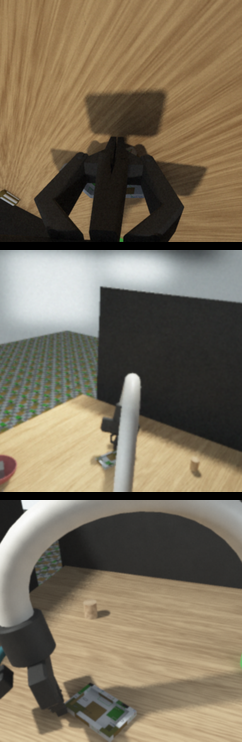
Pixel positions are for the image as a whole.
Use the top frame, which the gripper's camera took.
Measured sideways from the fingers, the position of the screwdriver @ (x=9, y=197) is 13 inches left.
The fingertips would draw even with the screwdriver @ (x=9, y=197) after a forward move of 5 inches.
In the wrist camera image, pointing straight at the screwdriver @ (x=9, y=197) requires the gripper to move down.
